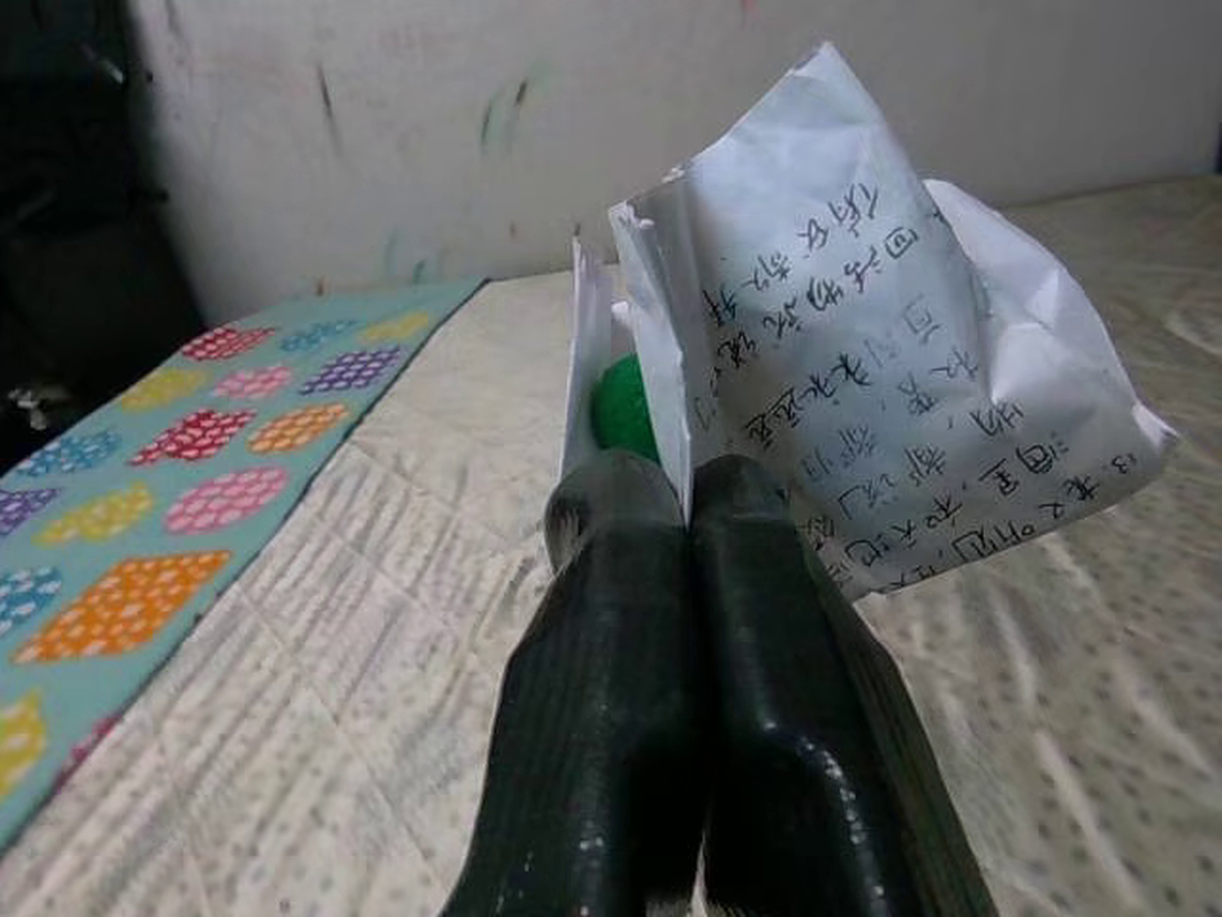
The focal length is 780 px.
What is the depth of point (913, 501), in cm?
11.5
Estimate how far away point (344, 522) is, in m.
0.743
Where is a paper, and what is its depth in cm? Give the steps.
Location: (936, 396)
Edges: (699, 157), (1003, 549)
Size in pixels = √((1003 − 699)² + (549 − 157)²) = 496 px
Actual size ≈ 7.3 cm
Depth = focal length × actual size / size in pixels = 780 × 7.3 / 496 = 11.5 cm
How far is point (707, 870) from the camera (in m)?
0.067
